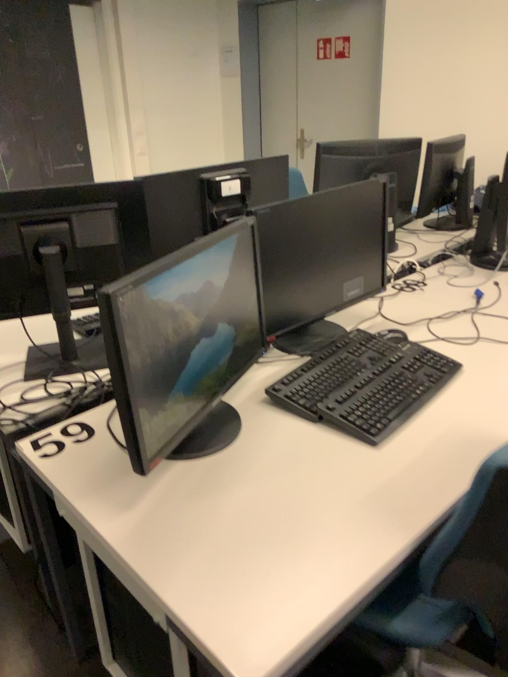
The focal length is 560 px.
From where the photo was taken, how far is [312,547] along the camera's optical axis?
3.16 feet

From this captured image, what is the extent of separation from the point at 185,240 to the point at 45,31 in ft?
9.55

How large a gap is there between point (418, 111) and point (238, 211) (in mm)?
2256

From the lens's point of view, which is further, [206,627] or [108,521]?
[108,521]

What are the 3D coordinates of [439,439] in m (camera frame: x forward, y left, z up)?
(1.23, -0.41, -0.24)

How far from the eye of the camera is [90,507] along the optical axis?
1.07 metres

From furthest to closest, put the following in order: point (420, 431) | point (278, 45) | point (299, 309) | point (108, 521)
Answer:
point (278, 45) → point (299, 309) → point (420, 431) → point (108, 521)

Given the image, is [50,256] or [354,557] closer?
[354,557]

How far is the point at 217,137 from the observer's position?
494 centimetres

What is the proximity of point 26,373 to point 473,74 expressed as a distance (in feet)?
9.64

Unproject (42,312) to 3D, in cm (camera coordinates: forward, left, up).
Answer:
(158, 59, 5)

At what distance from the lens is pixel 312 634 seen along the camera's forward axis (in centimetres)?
82

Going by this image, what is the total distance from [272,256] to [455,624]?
92cm

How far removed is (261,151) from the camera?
480cm

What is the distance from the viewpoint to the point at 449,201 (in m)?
2.80

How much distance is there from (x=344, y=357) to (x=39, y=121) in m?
3.32

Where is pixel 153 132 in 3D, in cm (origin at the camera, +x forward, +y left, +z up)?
(442, 78, 157)

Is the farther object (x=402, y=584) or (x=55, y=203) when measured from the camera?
(x=55, y=203)

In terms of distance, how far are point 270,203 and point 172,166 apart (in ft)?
11.0

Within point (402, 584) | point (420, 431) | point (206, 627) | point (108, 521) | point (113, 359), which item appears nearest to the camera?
point (206, 627)

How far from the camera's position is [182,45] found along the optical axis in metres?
4.39

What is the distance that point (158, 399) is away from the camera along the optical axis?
3.48 feet

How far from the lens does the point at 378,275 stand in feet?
5.91
